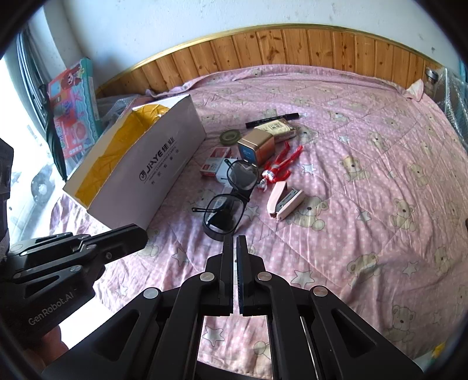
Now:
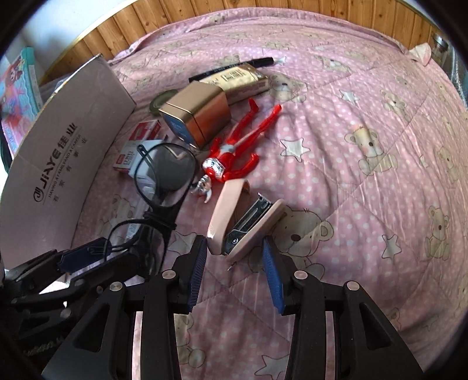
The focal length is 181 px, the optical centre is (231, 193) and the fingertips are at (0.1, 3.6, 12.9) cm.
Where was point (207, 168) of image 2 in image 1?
[264, 175]
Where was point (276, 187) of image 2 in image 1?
[299, 186]
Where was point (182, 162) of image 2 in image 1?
[248, 172]
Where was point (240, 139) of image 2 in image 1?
[281, 162]
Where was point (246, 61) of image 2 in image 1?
[282, 115]
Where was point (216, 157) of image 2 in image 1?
[270, 170]
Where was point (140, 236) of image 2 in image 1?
[225, 207]
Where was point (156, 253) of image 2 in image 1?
[233, 217]
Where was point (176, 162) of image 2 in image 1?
[245, 171]
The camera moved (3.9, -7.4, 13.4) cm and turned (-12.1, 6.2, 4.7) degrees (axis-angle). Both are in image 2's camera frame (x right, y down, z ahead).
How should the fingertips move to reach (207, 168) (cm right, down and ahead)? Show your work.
In image 1: (264, 175)
Lens distortion: small
Corrected for the turn = (264, 175) rotated by (12.1, -6.2, -4.7) degrees = (242, 134)
Disparity in x = 242 - 207 = 35 px
Pixels from centre = 242 - 231 = 11 px
Depth = (focal length · move right - pixels from centre · move ahead) / disparity = (181 · 3.9 - 11 · 13.4) / 35 = (705.9 - 147.4) / 35 = 558.5 / 35 = 16.0 cm
Right of the camera = (x - centre x) · depth / focal length = (207 - 231) · 16.0 / 181 = -2.1 cm
Down from the camera = (y - centre y) · depth / focal length = (168 - 193) · 16.0 / 181 = -2.2 cm
Offset = (right, down, depth) - fingertips = (-2.1, -2.2, 16.0) - (0.1, 3.6, 12.9) = (-2.2, -5.8, 3.1) cm
Between the fingers? no
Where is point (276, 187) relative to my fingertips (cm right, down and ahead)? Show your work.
In image 1: (299, 186)
Lens distortion: small
Corrected for the turn = (299, 186) rotated by (12.1, -6.2, -4.7) degrees = (277, 143)
Disparity in y = 143 - 187 = -44 px
Pixels from centre = 143 - 193 = -50 px
Depth = (focal length · move down - pixels from centre · move ahead) / disparity = (181 · (-7.4) - (-50) · 13.4) / (-44) = (-1339.4 - (-670)) / (-44) = -669.4 / (-44) = 15.2 cm
Right of the camera = (x - centre x) · depth / focal length = (276 - 231) · 15.2 / 181 = 3.8 cm
Down from the camera = (y - centre y) · depth / focal length = (187 - 193) · 15.2 / 181 = -0.5 cm
Offset = (right, down, depth) - fingertips = (3.8, -0.5, 15.2) - (0.1, 3.6, 12.9) = (3.7, -4.1, 2.3) cm
Between the fingers? no
